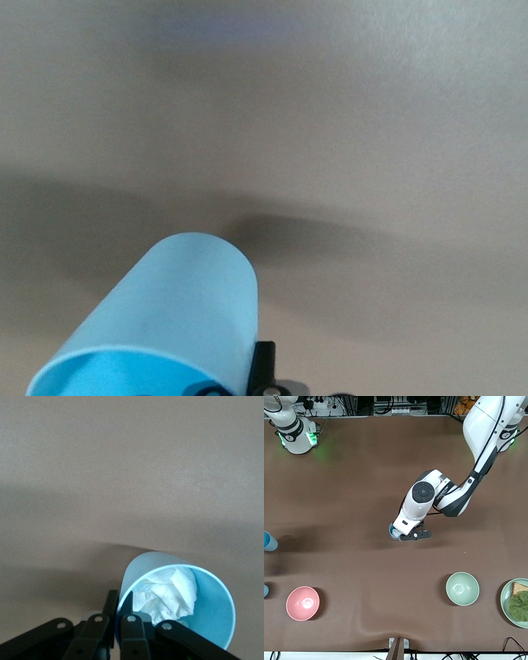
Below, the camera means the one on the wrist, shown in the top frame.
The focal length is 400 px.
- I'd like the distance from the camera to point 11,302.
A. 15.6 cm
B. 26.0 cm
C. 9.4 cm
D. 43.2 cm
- B. 26.0 cm
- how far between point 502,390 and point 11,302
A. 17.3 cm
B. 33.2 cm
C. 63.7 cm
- B. 33.2 cm
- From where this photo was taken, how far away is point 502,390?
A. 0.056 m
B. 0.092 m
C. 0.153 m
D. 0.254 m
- D. 0.254 m
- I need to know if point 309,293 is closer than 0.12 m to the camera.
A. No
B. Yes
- A. No
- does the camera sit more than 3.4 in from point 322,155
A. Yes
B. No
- A. Yes
